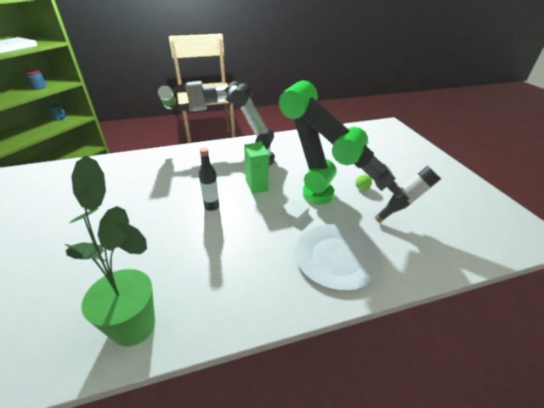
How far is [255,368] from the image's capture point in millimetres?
1338

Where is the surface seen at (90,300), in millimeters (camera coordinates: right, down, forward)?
(-390, 208, 673)

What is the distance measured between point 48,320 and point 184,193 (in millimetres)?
570

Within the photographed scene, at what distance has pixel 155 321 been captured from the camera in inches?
30.36

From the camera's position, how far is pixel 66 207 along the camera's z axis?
1112 mm

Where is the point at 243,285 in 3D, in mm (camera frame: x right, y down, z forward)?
(-79, 224, 864)

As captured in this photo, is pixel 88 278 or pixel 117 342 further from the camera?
pixel 88 278

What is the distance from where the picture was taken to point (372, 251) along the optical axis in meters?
0.950

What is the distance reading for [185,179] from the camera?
125.5cm

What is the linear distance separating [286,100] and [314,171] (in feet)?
0.825

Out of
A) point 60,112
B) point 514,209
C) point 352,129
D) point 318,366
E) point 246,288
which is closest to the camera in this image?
point 246,288

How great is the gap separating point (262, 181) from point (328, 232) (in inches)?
12.53

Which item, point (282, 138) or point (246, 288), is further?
point (282, 138)

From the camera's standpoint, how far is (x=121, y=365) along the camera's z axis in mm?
695

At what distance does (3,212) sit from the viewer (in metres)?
1.090

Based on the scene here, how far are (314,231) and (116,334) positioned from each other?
2.010ft

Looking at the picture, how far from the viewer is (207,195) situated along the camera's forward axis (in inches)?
41.91
